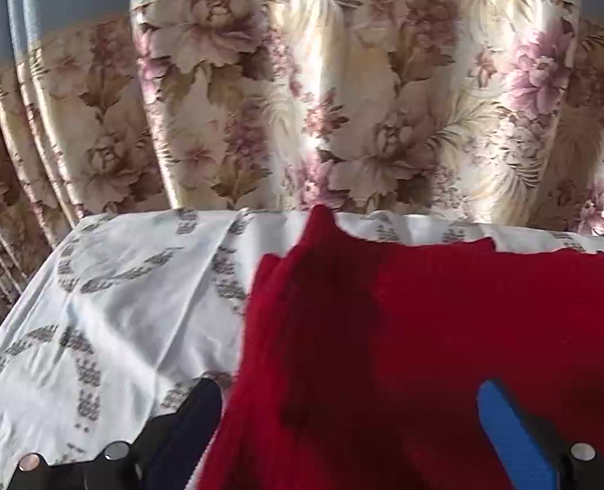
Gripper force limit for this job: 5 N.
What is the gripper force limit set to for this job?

5 N

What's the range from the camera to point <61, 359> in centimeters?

22.3

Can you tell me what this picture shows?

A gripper is held over a red piece of fabric lying on a white patterned cloth, with a floral curtain hanging behind it.

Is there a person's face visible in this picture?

No, there is no face in view.

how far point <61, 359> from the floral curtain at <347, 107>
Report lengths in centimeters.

38.1

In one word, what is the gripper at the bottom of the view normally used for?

Grasping

